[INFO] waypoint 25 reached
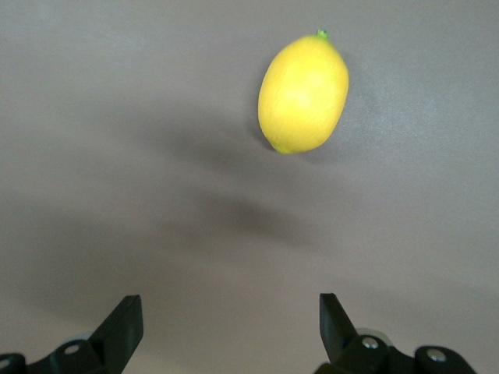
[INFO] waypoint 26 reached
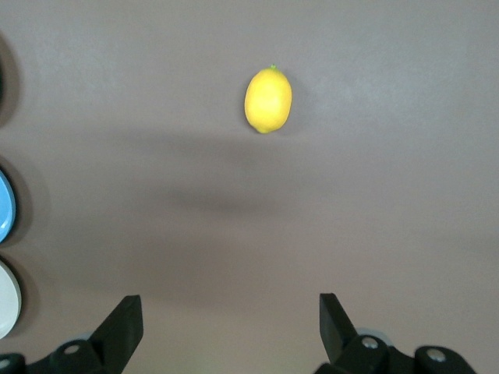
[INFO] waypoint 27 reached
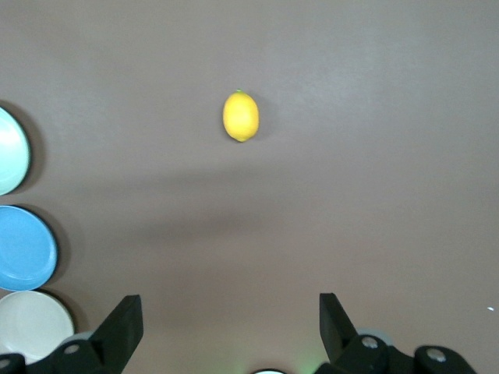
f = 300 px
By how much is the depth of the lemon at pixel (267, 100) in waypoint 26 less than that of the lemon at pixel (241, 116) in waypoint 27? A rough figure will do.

134 mm

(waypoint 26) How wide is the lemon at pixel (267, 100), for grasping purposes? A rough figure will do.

64 mm

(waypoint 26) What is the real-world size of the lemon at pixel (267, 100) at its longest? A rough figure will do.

91 mm

